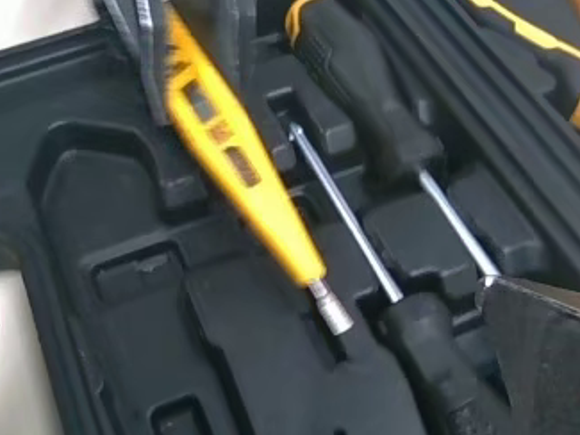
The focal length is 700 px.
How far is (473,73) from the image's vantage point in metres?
0.23

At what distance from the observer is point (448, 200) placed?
0.703 ft

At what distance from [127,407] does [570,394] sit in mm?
126

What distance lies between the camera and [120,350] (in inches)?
7.46

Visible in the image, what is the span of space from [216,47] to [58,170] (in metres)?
0.07

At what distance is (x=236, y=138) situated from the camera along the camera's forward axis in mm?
206

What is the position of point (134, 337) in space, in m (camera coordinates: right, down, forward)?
(-0.044, 0.034, 0.192)

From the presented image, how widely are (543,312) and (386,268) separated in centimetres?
11.3

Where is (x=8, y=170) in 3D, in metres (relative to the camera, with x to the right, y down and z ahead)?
(-0.089, -0.015, 0.211)

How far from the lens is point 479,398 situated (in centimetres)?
17.5

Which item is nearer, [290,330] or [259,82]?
[290,330]

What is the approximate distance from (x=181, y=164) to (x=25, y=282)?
0.197 ft

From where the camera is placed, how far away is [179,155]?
0.716ft

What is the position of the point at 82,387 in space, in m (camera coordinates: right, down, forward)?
(-0.052, 0.043, 0.170)

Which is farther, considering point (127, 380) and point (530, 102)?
point (530, 102)

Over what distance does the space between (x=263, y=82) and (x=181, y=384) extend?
0.11m

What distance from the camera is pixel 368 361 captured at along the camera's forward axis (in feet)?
0.61

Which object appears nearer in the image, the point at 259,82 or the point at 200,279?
the point at 200,279

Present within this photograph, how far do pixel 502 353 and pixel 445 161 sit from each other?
13.1 centimetres

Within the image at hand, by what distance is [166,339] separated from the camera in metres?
0.19

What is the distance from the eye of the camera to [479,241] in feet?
0.68
